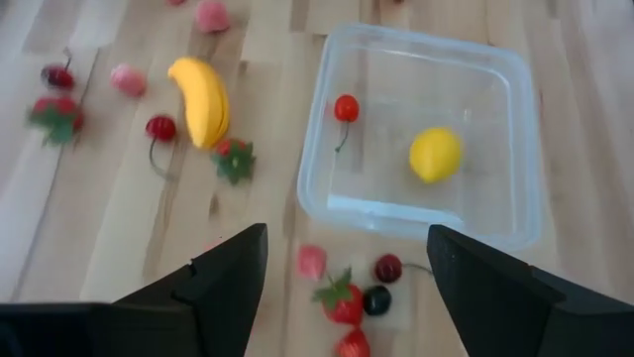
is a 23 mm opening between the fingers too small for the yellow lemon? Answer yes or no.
yes
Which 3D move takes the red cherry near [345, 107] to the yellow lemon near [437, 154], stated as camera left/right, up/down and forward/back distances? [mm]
right: 75 mm; down: 44 mm; back: 23 mm
